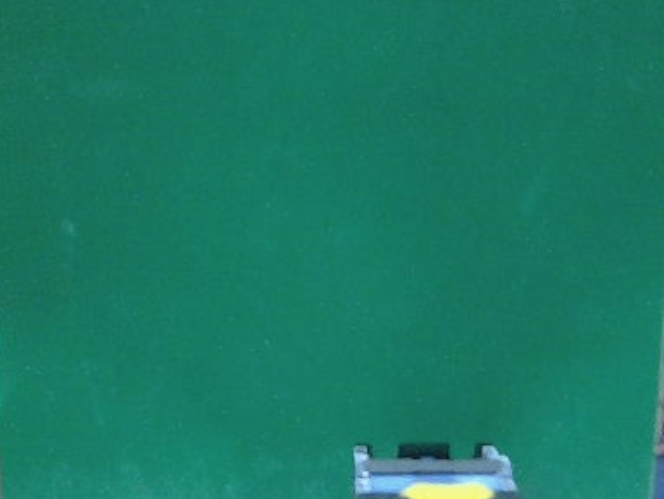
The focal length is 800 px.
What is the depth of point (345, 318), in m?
0.176
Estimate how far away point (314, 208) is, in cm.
17.0
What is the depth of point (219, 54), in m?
0.162
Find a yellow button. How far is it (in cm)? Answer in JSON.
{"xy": [437, 496], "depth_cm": 13.3}
